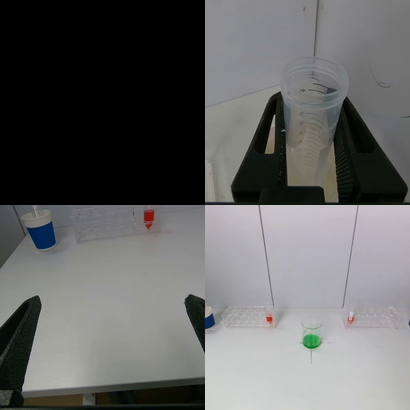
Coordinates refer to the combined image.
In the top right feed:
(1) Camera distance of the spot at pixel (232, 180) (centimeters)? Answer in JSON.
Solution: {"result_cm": 21.5}
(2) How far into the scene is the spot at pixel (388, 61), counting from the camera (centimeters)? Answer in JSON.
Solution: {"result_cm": 16.9}
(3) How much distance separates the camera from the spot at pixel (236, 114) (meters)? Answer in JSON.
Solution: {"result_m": 0.278}
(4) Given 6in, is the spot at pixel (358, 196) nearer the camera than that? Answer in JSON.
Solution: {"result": true}
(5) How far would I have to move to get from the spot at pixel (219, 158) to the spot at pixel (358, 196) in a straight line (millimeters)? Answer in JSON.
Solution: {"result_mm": 215}
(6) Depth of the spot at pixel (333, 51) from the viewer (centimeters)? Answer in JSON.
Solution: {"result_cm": 24.9}
